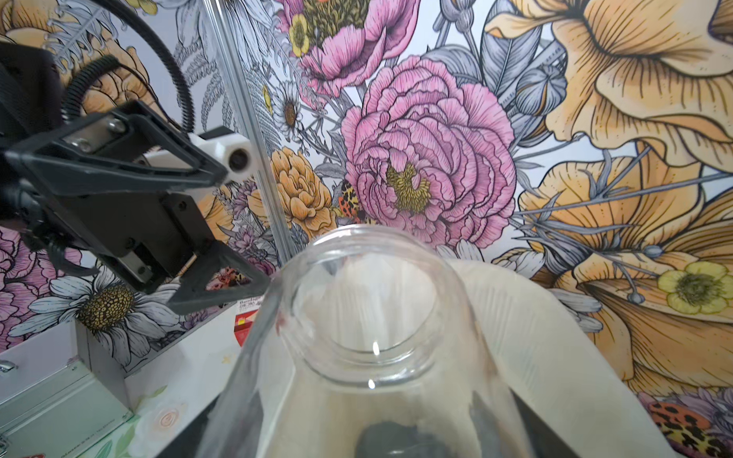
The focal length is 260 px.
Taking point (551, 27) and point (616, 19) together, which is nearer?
point (616, 19)

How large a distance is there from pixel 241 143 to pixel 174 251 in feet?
0.33

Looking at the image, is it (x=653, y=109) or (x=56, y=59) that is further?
(x=56, y=59)

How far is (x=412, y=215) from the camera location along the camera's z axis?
0.51m

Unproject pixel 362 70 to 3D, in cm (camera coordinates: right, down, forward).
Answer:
(-0.6, -24.7, 45.4)

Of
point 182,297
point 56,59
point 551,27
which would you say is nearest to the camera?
point 182,297

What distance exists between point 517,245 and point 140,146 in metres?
0.45

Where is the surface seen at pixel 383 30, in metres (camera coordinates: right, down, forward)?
(0.024, -0.276, 0.407)

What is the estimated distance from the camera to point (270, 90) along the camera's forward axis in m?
0.62

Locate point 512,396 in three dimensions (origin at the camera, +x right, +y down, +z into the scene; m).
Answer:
(0.144, 0.154, 0.255)

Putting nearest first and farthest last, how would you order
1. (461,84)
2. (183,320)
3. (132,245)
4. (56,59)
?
1. (132,245)
2. (461,84)
3. (56,59)
4. (183,320)

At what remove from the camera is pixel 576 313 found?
392mm

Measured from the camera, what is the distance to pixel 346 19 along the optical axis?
436mm

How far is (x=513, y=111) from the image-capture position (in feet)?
1.13

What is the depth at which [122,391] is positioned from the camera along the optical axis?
492mm

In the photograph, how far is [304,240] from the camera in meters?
0.81

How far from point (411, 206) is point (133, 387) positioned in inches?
26.42

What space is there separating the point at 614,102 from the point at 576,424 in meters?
0.29

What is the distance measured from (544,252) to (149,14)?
82.1cm

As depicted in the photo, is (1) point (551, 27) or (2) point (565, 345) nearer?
(2) point (565, 345)

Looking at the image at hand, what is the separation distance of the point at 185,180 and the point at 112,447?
1.963 feet

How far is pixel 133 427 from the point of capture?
46.3 cm

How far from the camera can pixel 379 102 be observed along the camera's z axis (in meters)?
0.46
